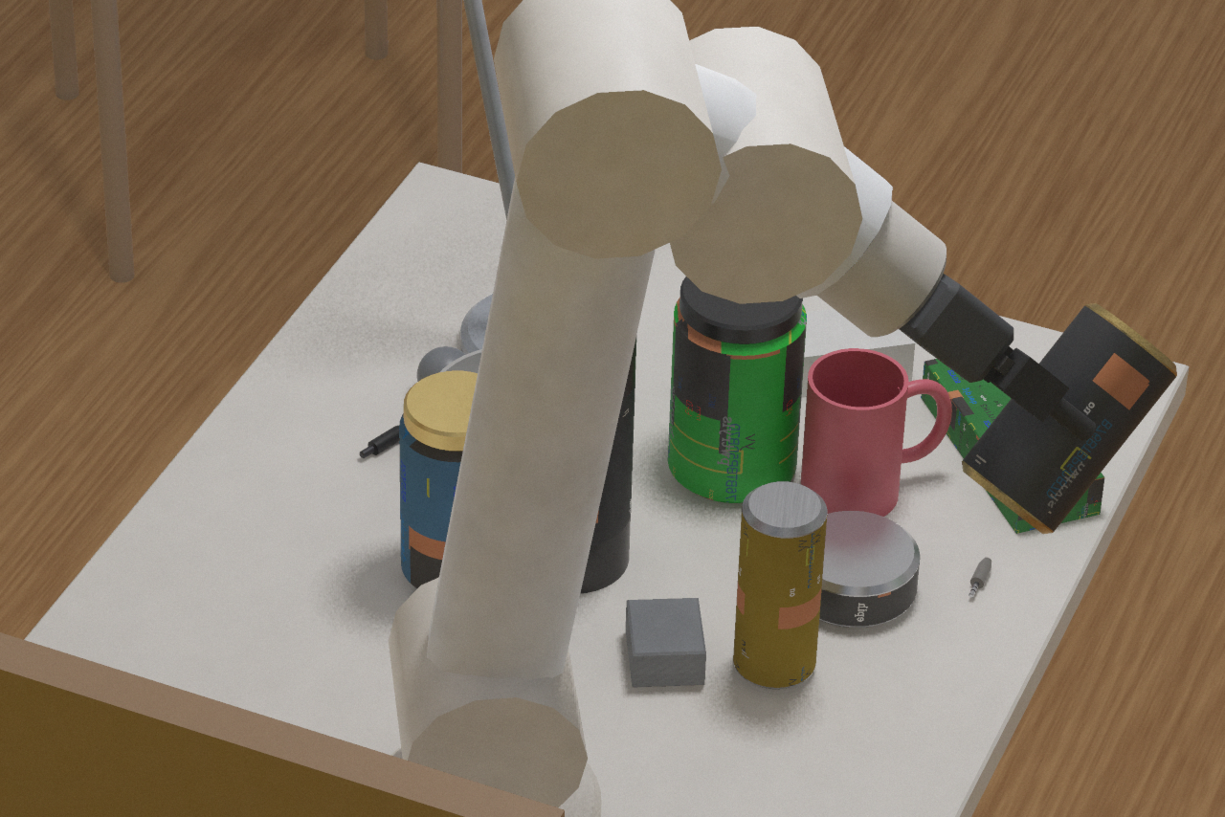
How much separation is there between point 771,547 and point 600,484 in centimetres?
24.7

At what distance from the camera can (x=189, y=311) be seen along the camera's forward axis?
14.307 ft

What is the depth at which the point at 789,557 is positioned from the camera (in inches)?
95.09

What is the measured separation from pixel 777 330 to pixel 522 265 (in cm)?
48.8

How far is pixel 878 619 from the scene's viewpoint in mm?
2530

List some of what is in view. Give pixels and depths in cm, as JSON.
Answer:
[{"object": "plug", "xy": [980, 575], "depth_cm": 256.7}]

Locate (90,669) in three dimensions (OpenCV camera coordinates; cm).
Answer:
(-21.6, 10.8, 162.0)

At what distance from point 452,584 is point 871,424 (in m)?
0.437

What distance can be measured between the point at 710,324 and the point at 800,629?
0.220 m

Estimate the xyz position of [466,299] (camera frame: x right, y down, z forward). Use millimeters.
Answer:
(-105, -78, 2807)

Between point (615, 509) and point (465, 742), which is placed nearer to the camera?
point (465, 742)

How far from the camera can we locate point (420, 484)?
8.170 feet

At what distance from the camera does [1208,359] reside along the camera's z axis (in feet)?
14.226

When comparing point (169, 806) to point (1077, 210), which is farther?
point (1077, 210)

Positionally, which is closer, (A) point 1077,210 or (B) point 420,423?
(B) point 420,423

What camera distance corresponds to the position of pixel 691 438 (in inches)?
102.62

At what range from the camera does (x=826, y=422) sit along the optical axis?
257.5 centimetres

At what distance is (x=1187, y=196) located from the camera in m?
4.583
